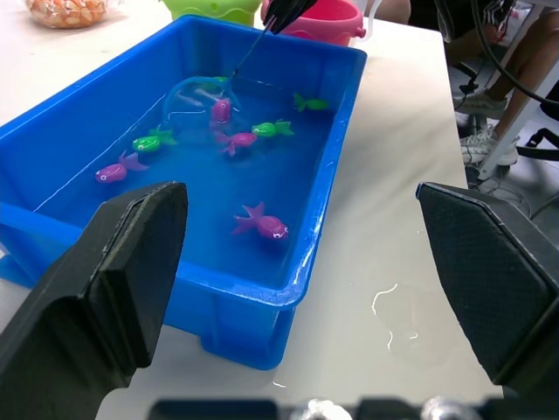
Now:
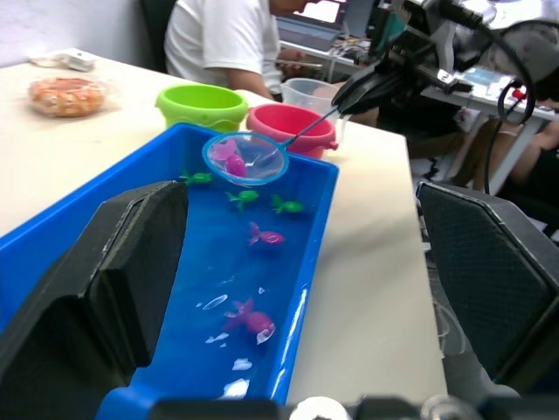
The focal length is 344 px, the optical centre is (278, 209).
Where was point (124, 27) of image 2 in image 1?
out of view
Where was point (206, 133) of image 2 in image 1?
[216, 24]
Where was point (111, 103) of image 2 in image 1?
[115, 12]
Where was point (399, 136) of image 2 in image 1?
[436, 34]
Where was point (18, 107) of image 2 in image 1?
[18, 20]
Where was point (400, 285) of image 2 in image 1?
hidden
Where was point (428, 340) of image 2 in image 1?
hidden
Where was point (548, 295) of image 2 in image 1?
on the gripper
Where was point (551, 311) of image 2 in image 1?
on the gripper
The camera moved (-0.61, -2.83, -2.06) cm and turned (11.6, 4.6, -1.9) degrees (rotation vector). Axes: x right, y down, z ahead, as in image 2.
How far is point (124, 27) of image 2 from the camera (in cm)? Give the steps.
Same point in image 1: out of view, so can't triangulate
Depth ~ 95.4 cm
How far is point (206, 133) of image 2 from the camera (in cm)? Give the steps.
Same point in image 1: (216, 24)
Lens distortion: small
Without the rotation = (216, 24) rotated by (-11.6, -4.6, 1.9) degrees = (198, 102)
Disparity in y = 102 - 133 = -31 px
Pixels from centre = 102 - 209 = -107 px
Depth = (focal length * move down - pixels from centre * move ahead) / disparity = (344 * (-2.83) - (-107) * (-2.06)) / (-31) = (-973.52 - 220.42) / (-31) = -1193.94 / (-31) = 38.5 cm
